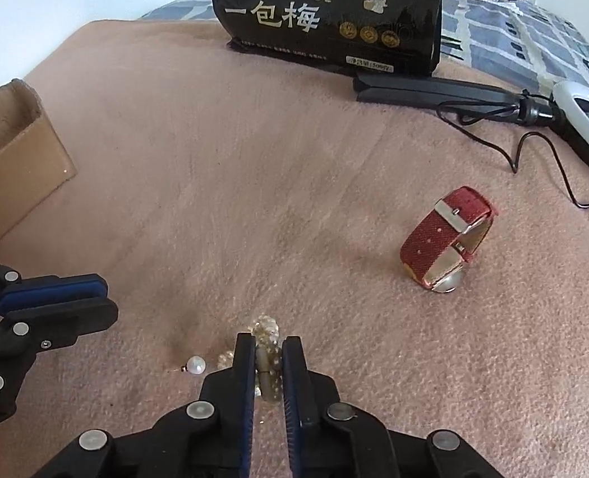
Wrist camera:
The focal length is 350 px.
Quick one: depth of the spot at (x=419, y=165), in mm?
234 mm.
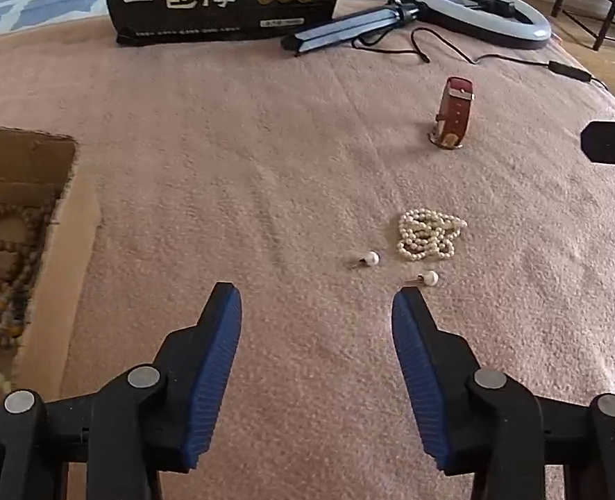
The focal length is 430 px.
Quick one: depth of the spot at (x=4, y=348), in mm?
182 mm.
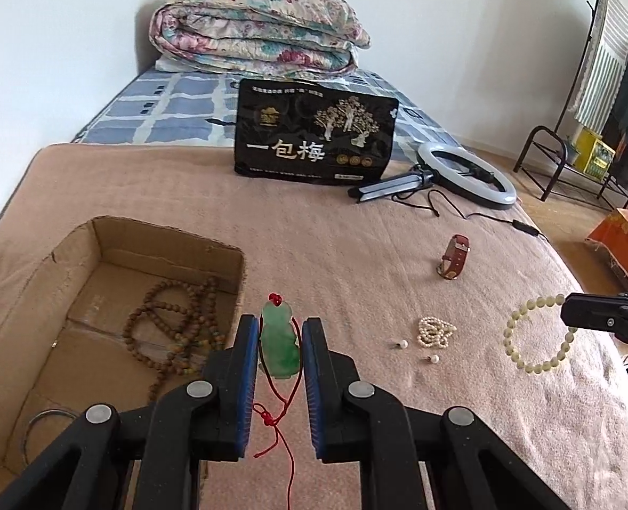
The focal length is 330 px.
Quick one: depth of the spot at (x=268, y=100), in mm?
410 mm.
